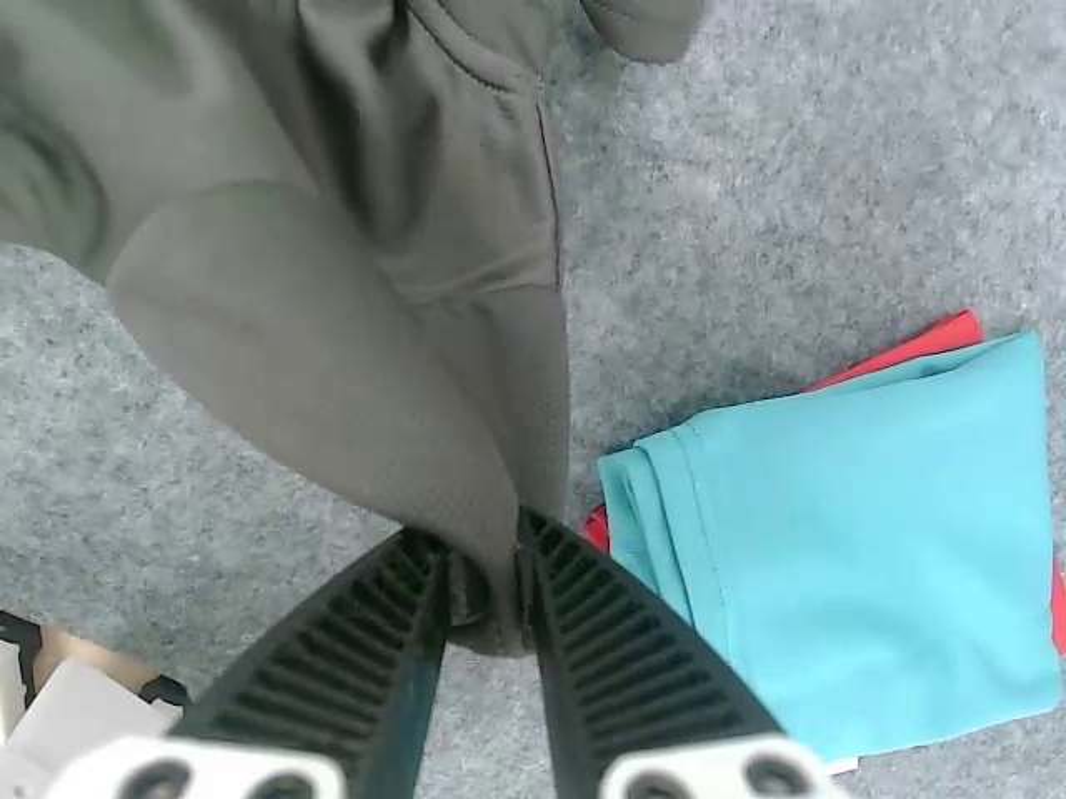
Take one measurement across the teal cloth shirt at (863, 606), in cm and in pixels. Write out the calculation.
Real size ≈ 13.5 cm
Opposite edges: (813, 394), (897, 748)
Size in the image = √((897 − 813)² + (748 − 394)²) = 364 px
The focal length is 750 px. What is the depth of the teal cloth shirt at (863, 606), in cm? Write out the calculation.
Distance = focal length × real size / size in the image = 750 × 13.5 / 364 = 27.8 cm
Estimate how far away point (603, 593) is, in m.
0.108
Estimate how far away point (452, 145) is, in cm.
21.8
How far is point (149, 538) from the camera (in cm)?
24.7
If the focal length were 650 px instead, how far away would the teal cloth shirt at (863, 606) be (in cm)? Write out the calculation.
Distance = focal length × real size / size in the image = 650 × 13.5 / 364 = 24.1 cm
